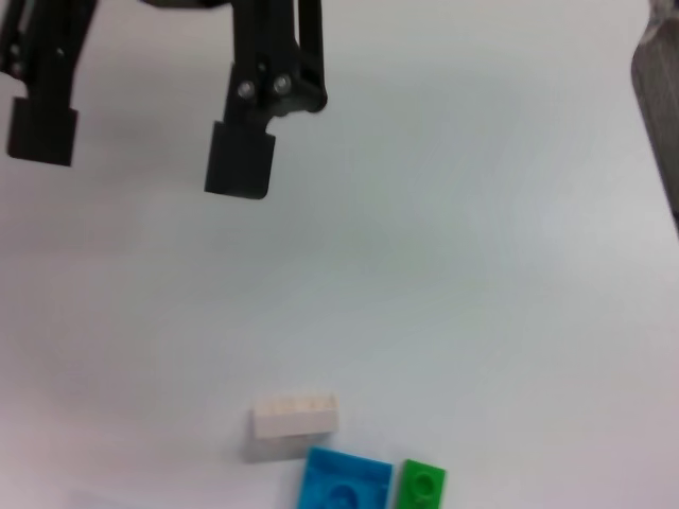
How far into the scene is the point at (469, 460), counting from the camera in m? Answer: Somewhere near 0.248 m.
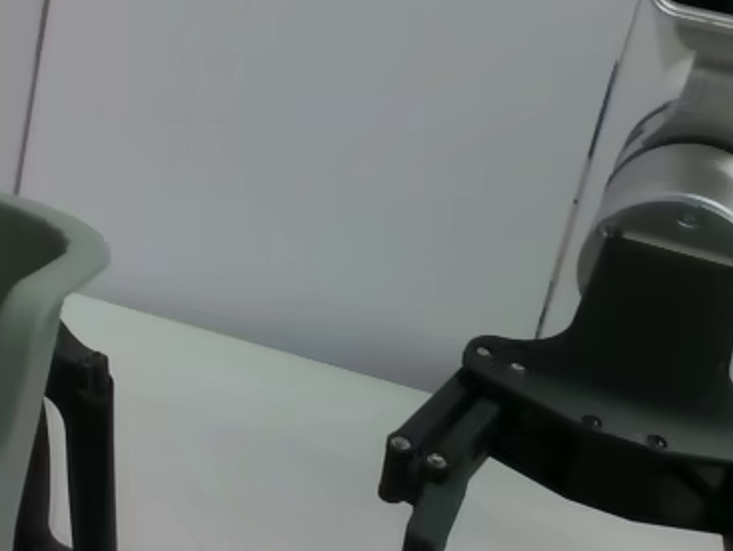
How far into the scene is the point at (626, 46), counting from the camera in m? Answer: Somewhere near 0.795 m.
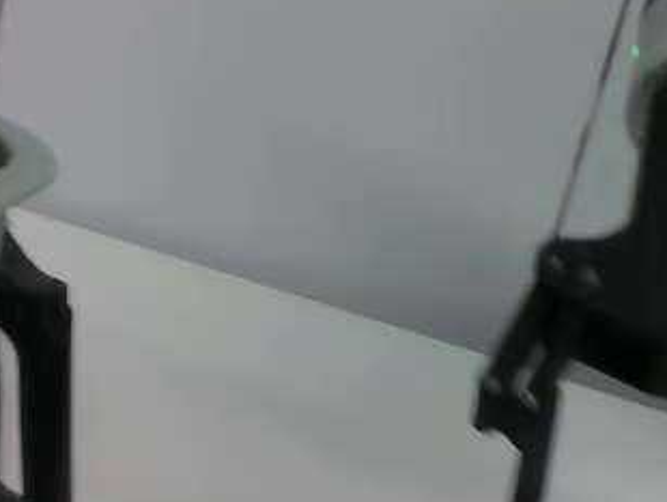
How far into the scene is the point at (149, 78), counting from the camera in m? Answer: Somewhere near 0.844 m.
